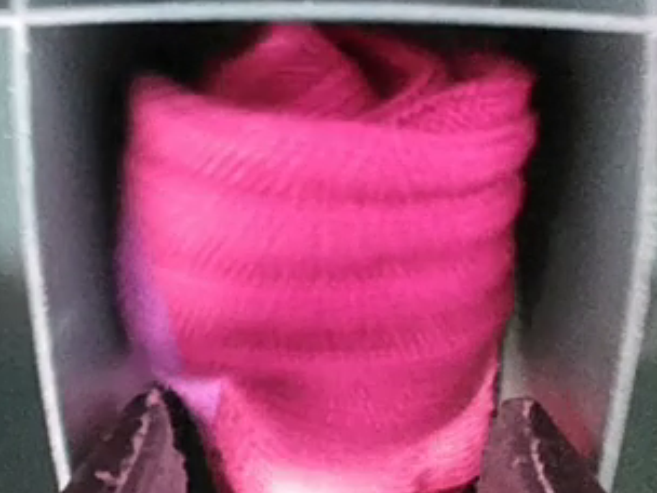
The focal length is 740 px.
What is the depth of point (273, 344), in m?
0.083
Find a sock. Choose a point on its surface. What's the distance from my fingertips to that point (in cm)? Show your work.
Where the fingertips would meet: at (330, 447), depth ~ 8.1 cm
Sock: at (325, 197), depth ~ 7.8 cm
Ahead = object depth - fingertip depth = 7.8 - 8.1 = -0.3 cm
Right of the fingertips ~ -0.1 cm
Down from the fingertips ~ -2.8 cm
Total distance = sqrt(ahead**2 + right**2 + down**2) = sqrt((-0.3)**2 + (-0.1)**2 + (-2.8)**2) = 2.8 cm
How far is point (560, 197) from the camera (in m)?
0.093
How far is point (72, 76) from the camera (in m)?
0.077
